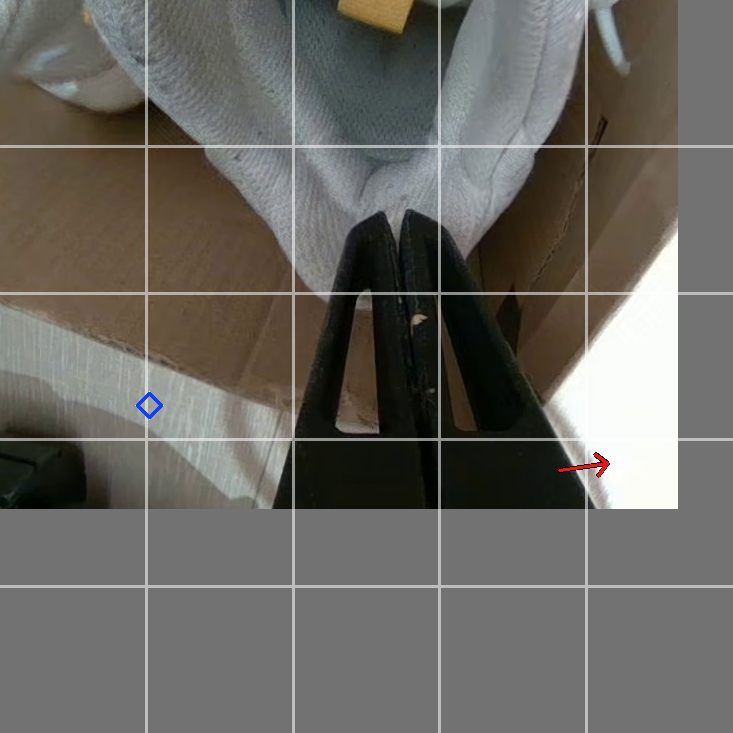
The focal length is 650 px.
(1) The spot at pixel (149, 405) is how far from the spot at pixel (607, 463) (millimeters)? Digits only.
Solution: 222
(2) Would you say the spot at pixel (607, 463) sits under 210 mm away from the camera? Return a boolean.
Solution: False
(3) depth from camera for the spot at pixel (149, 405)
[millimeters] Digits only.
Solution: 316
